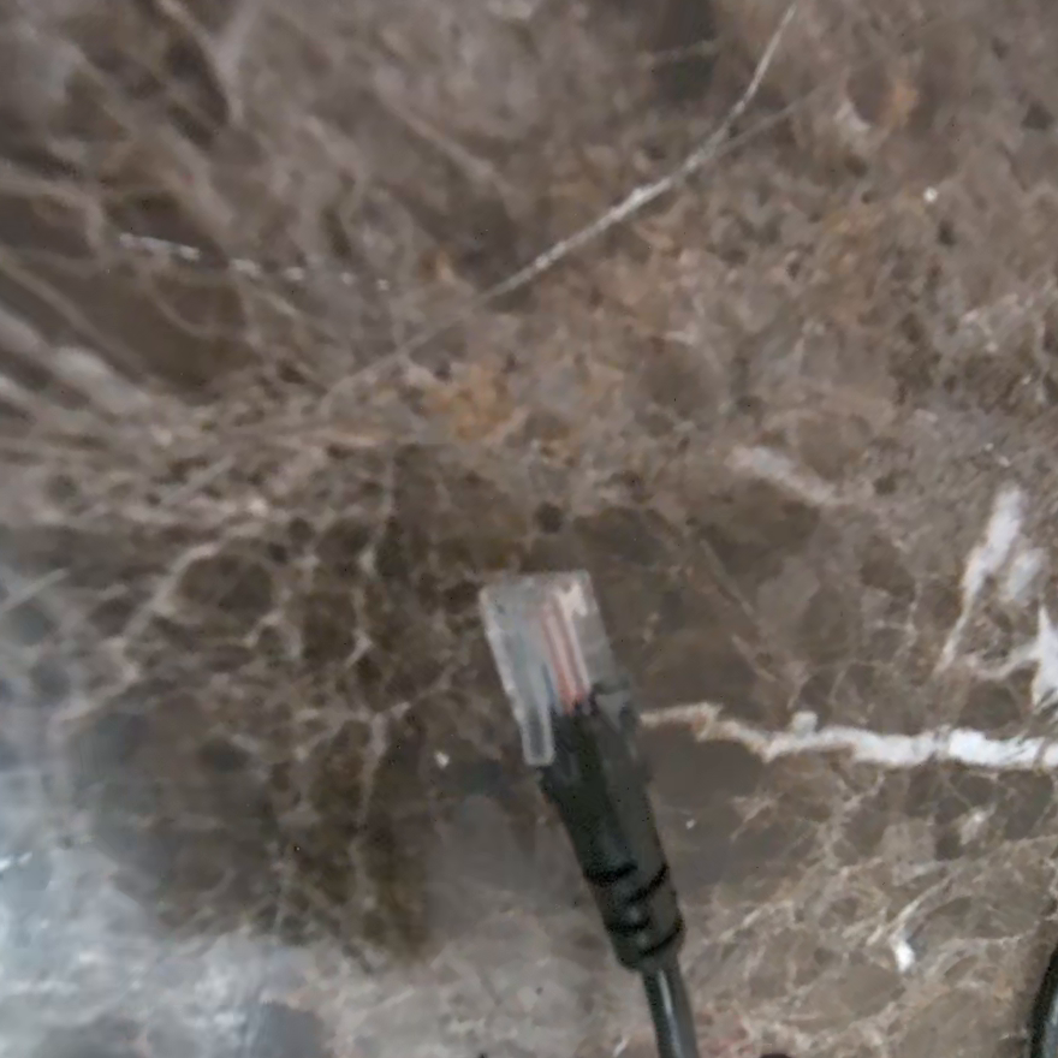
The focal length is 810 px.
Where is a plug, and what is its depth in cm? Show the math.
Pixel: (541, 665)
Edge pixels: (531, 576), (652, 968)
Size in the image = sqrt((652 - 531)**2 + (968 - 576)**2) = 410 px
Actual size ~ 4.6 cm
Distance from the camera = focal length * actual size / size in the image = 810 * 4.6 / 410 = 9.1 cm
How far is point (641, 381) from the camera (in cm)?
9.0
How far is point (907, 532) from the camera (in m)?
0.114
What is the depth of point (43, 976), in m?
0.085
